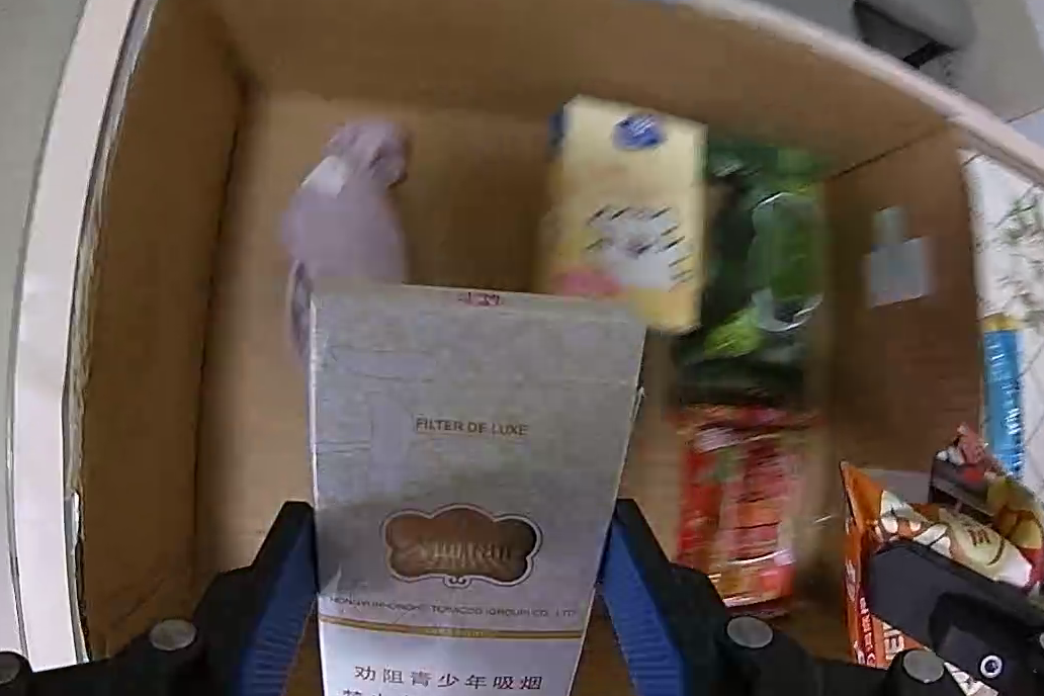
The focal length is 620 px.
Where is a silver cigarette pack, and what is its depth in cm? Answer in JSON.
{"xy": [466, 502], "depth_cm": 11.0}
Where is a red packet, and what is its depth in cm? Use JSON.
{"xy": [745, 502], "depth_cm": 25.0}
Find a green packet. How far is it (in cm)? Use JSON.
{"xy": [755, 259], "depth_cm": 24.5}
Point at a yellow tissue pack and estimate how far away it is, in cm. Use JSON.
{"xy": [623, 213], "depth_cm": 23.9}
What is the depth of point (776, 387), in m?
0.263
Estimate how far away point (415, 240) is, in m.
0.272
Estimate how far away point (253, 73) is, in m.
0.245
